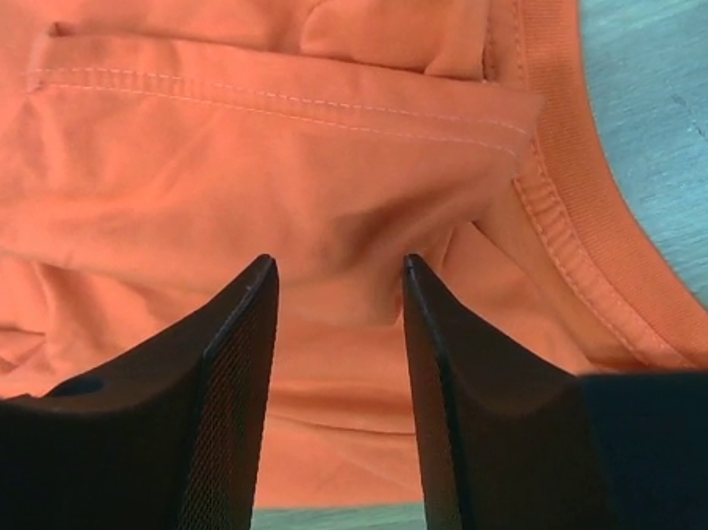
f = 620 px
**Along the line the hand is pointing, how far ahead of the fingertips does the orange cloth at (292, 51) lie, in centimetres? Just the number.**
6.4

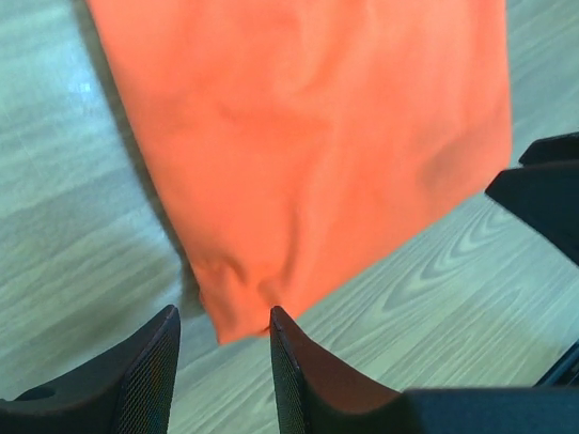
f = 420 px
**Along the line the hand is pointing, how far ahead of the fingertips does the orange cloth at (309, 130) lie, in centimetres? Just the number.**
6.9

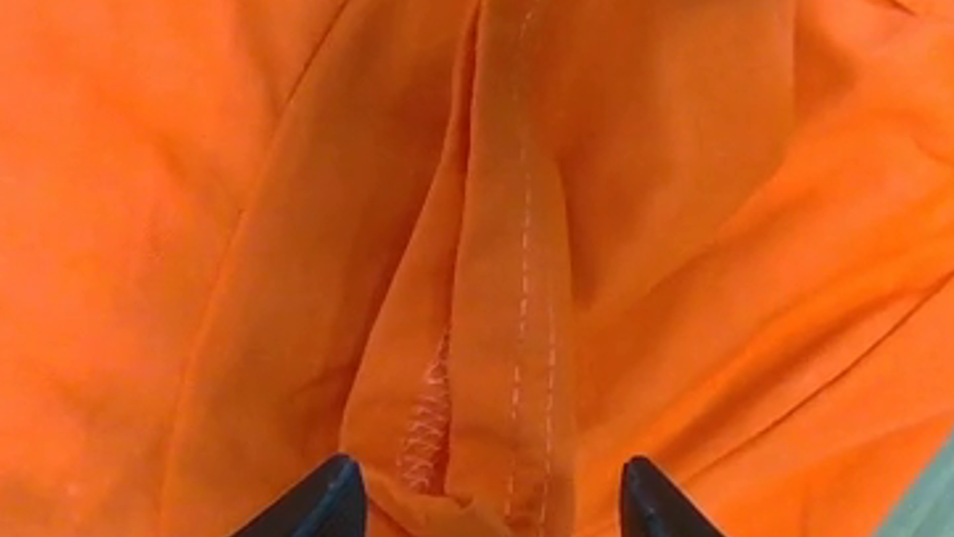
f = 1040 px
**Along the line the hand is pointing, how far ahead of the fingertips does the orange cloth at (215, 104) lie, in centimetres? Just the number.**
6.1

